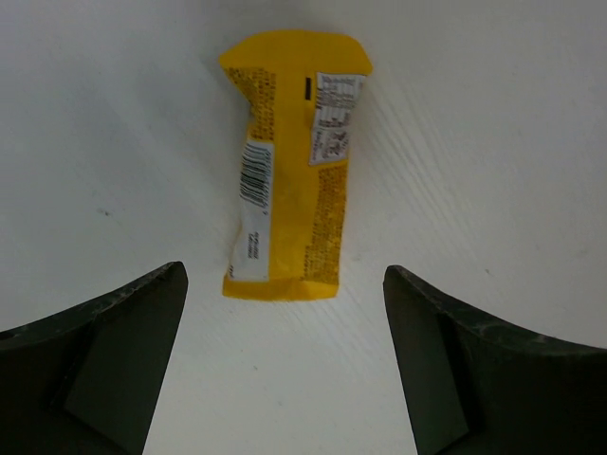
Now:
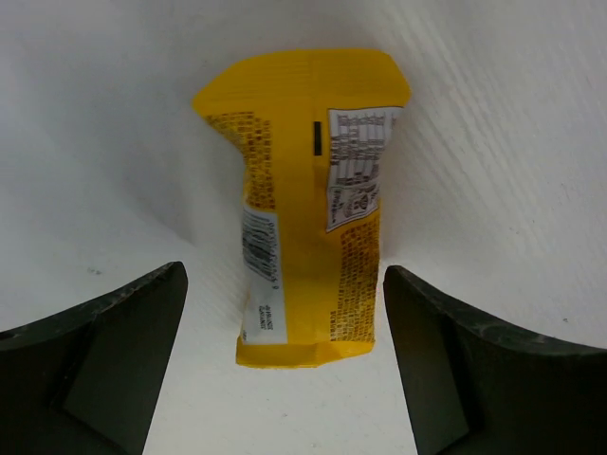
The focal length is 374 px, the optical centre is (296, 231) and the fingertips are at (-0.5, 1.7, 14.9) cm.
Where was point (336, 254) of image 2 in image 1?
[314, 187]
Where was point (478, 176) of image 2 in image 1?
[420, 143]
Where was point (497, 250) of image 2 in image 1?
[434, 205]
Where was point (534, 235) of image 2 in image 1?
[461, 194]
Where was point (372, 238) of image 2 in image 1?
[341, 181]
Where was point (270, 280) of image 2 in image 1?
[262, 206]
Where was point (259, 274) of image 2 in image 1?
[252, 202]
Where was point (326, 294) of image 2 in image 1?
[304, 226]
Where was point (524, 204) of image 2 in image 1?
[453, 167]
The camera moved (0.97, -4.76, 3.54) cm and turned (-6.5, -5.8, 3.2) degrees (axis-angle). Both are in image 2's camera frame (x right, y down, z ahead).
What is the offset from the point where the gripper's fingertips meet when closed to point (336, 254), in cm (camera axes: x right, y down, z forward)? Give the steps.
In image 1: (314, 187)
Lens distortion: small
Corrected for the turn = (314, 187) rotated by (6.5, 5.8, -3.2) degrees = (349, 140)
Parallax in y = 140 − 254 = -114 px
Pixels from centre = 140 − 231 = -91 px
Depth = (focal length × move down − pixels from centre × move ahead) ÷ parallax = (374 × (-4.76) − (-91) × 3.54) ÷ (-114) = (-1780.24 − (-322.14)) ÷ (-114) = -1458.1 ÷ (-114) = 12.8 cm
Right of the camera = (x − centre x) × depth ÷ focal length = (336 − 296) × 12.8 ÷ 374 = 1.4 cm
Down from the camera = (y − centre y) × depth ÷ focal length = (254 − 231) × 12.8 ÷ 374 = 0.8 cm
From the fingertips = (right, down, depth) − fingertips = (1.4, 0.8, 12.8) − (-0.5, 1.7, 14.9) = (1.9, -0.9, -2.1) cm
Would the fingertips close on that exact spot? no
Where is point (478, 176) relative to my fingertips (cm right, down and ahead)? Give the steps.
In image 1: (420, 143)
Lens distortion: small
Corrected for the turn = (420, 143) rotated by (6.5, 5.8, -3.2) degrees = (462, 84)
Parallax in y = 84 − 176 = -92 px
Pixels from centre = 84 − 231 = -147 px
Depth = (focal length × move down − pixels from centre × move ahead) ÷ parallax = (374 × (-4.76) − (-147) × 3.54) ÷ (-92) = (-1780.24 − (-520.38)) ÷ (-92) = -1259.86 ÷ (-92) = 13.7 cm
Right of the camera = (x − centre x) × depth ÷ focal length = (478 − 296) × 13.7 ÷ 374 = 6.7 cm
Down from the camera = (y − centre y) × depth ÷ focal length = (176 − 231) × 13.7 ÷ 374 = -2.0 cm
From the fingertips = (right, down, depth) − fingertips = (6.7, -2.0, 13.7) − (-0.5, 1.7, 14.9) = (7.2, -3.7, -1.2) cm
Would the fingertips close on that exact spot? no
